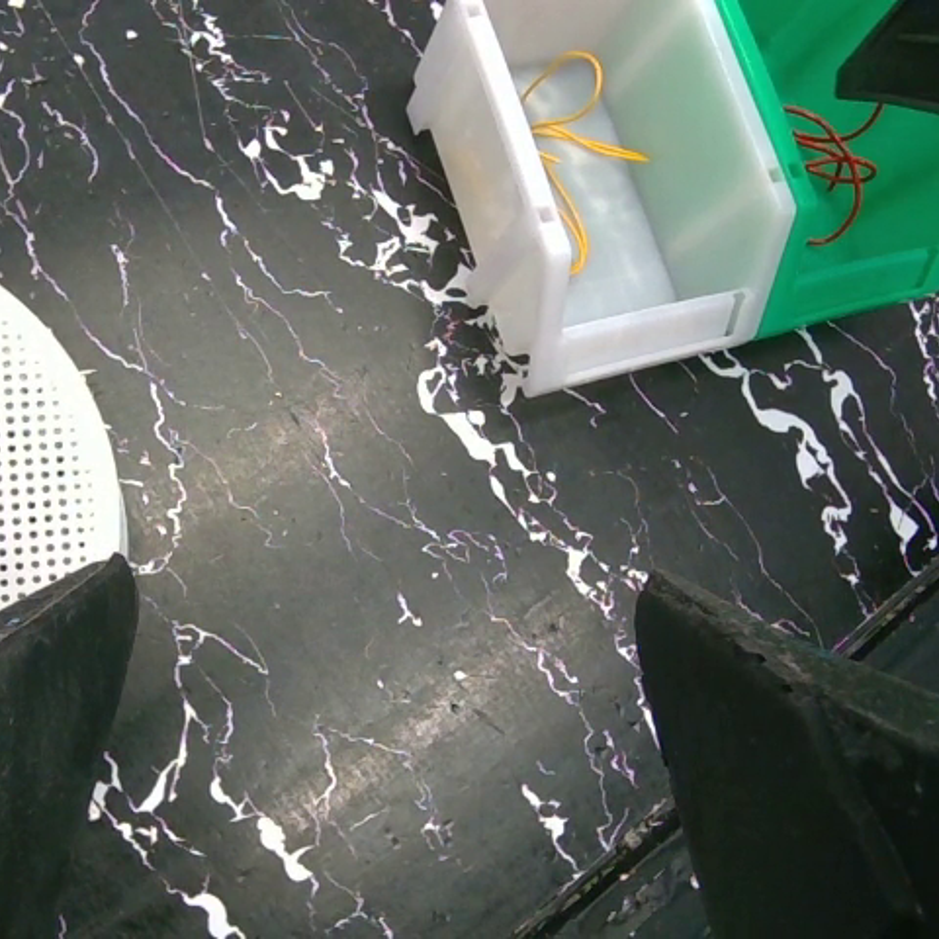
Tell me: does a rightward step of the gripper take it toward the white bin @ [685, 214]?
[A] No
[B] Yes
B
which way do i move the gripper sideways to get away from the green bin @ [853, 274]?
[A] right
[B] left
B
